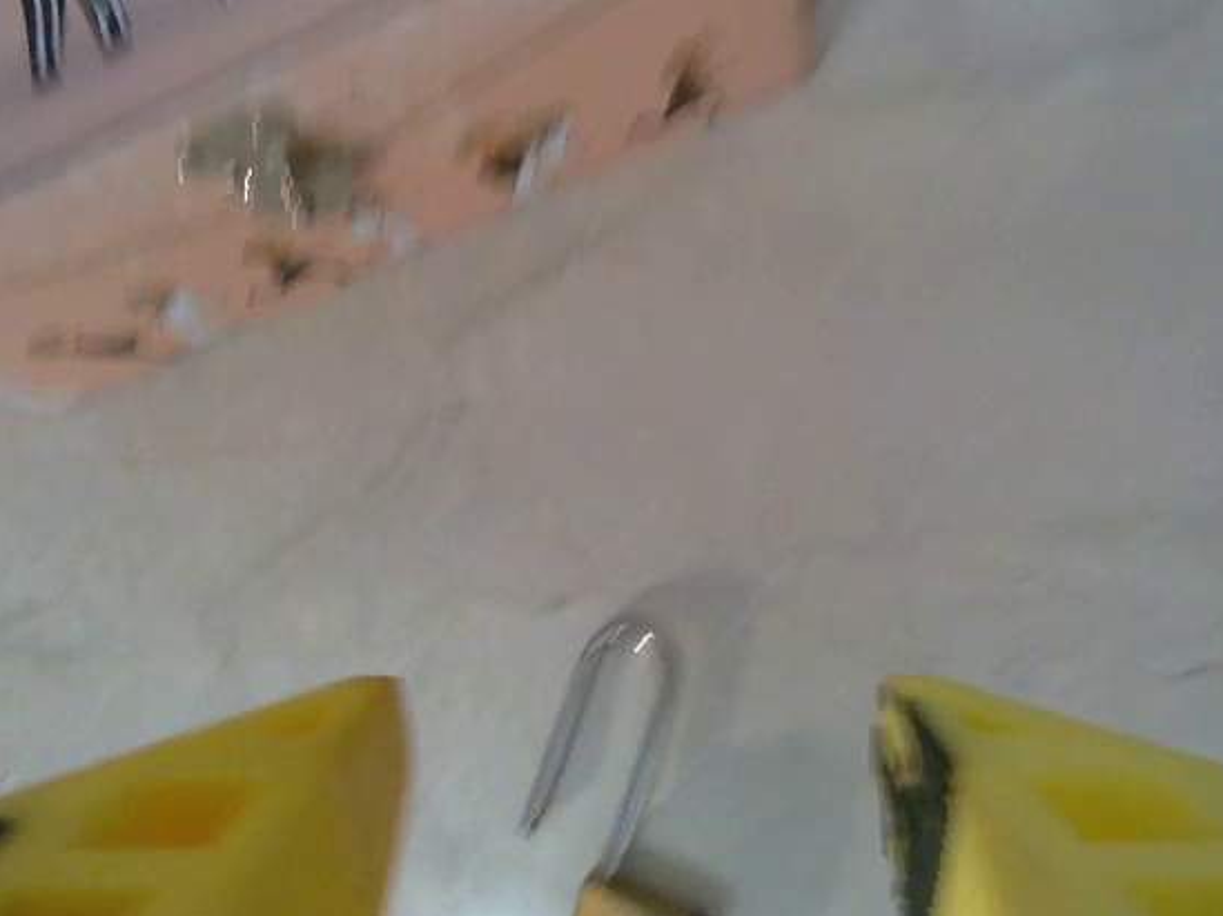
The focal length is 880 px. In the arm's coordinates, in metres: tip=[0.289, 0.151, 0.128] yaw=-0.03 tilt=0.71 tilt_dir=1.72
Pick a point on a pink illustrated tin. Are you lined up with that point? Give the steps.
Pink illustrated tin: at (326, 123)
Spot straight below the gripper: (712, 658)
Offset right in the image ≈ -0.064 m
Offset up in the image ≈ 0.099 m
Image right, in the arm's axes = (cos(yaw), sin(yaw)) = (cos(-0.03), sin(-0.03)) = (1.000, -0.030)
Image up, in the arm's axes = (-sin(yaw), cos(yaw)) = (0.030, 1.000)
Move = offset right · image right + offset up · image up = -0.064 · (1.000, -0.030) + 0.099 · (0.030, 1.000) = (-0.061, 0.101) m
Target = tip + move = (0.289, 0.151) + (-0.061, 0.101) = (0.228, 0.252) m
Length of the move = √((-0.061)² + 0.101²) = 0.118 m
Lined up (within 0.02 m)? 0.118 ≥ 0.02, so no
